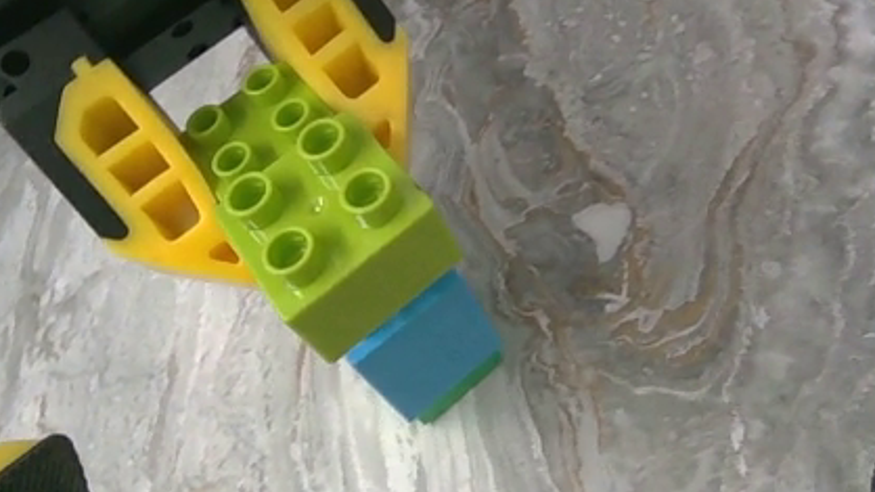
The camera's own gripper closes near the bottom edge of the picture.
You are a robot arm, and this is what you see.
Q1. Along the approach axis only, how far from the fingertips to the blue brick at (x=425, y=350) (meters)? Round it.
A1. About 0.09 m.

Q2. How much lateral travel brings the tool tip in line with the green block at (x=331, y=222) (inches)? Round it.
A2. Left 1 in.

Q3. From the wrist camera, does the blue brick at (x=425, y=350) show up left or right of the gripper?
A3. Left.

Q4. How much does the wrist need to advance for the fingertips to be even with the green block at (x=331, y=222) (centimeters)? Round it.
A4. About 5 cm.

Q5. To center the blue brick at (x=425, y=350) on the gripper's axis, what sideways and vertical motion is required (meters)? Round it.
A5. Left 0.01 m / down 0.05 m.

